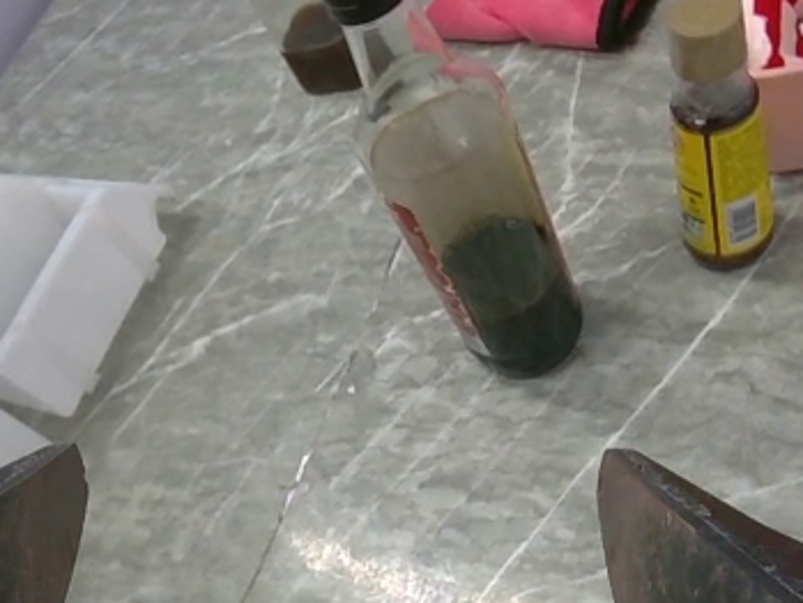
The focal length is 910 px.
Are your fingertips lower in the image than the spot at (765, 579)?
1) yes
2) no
2)

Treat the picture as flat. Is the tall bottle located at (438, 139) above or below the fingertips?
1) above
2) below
1)

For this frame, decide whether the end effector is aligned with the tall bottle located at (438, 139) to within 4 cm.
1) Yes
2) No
2)

